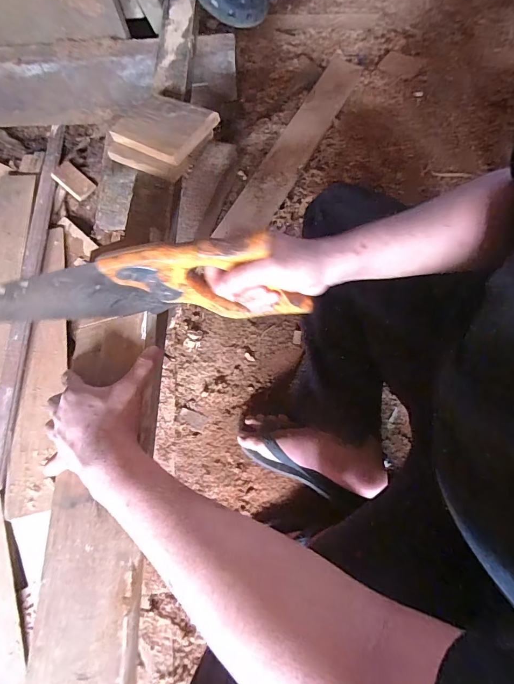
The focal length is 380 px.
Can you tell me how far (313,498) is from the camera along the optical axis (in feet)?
2.332

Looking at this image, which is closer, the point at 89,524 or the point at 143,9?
the point at 89,524

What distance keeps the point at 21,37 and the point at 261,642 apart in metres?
1.136

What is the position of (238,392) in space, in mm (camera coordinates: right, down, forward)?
(-42, 92, 758)

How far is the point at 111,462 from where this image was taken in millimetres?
332

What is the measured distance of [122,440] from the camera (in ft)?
1.153

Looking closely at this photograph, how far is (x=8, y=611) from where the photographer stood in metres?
0.645

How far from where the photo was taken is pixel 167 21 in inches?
27.86

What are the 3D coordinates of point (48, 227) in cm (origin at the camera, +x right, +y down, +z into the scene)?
(-52.0, -28.7, 88.7)

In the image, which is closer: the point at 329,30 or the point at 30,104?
the point at 30,104

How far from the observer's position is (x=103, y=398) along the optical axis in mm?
381

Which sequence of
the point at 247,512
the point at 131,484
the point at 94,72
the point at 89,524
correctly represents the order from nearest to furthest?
the point at 131,484 → the point at 89,524 → the point at 247,512 → the point at 94,72

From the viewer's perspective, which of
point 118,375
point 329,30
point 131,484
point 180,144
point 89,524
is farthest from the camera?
point 329,30

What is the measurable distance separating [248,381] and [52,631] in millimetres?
470

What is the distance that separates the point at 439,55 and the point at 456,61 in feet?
0.175

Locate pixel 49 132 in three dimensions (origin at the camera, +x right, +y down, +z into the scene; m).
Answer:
(-0.597, -0.600, 0.996)

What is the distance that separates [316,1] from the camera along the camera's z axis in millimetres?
1167

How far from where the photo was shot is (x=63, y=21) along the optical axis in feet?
2.381

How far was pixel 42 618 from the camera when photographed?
0.379m

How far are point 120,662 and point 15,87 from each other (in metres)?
1.052

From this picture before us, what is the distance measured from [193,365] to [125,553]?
44.4 centimetres

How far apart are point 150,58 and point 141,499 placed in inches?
33.98

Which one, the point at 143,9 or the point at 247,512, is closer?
the point at 247,512
